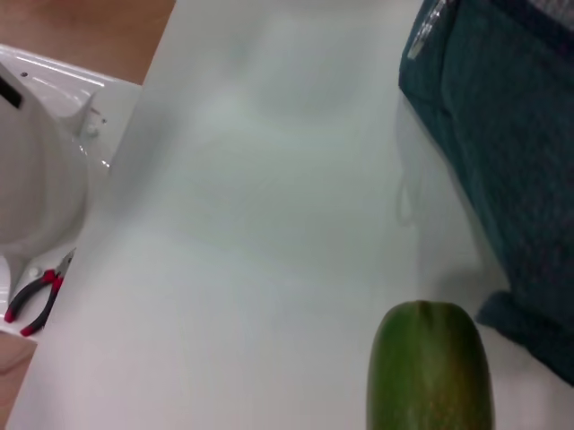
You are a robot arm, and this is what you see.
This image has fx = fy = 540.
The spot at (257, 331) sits 24.6 cm from the camera.
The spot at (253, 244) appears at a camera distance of 25.5 cm.
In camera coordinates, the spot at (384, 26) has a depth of 27.6 cm.
